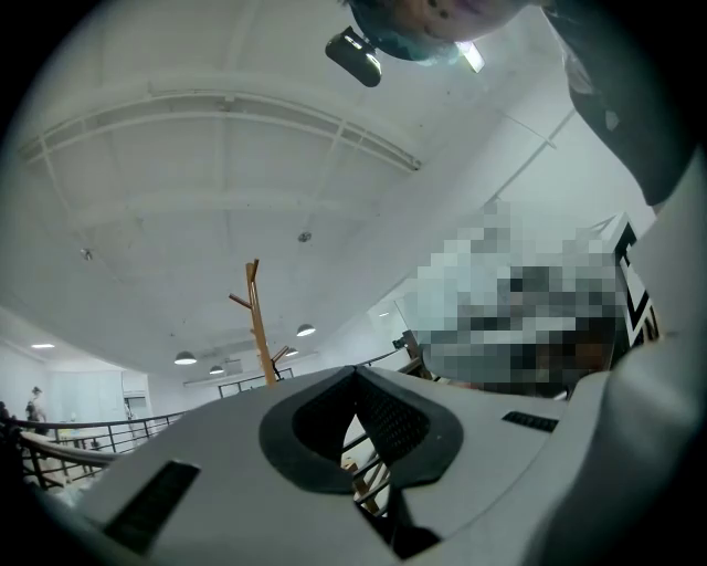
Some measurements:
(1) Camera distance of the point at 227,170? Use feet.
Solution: I'd estimate 5.1 feet.
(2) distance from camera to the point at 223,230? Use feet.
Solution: 7.3 feet, roughly.
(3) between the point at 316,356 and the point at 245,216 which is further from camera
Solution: The point at 316,356 sits farther back.
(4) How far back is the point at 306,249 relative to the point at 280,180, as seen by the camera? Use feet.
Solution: Roughly 4.7 feet farther from the camera.
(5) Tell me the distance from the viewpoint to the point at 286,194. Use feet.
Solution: I'd estimate 7.4 feet.
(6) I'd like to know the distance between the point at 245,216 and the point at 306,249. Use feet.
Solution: I get 4.7 feet.
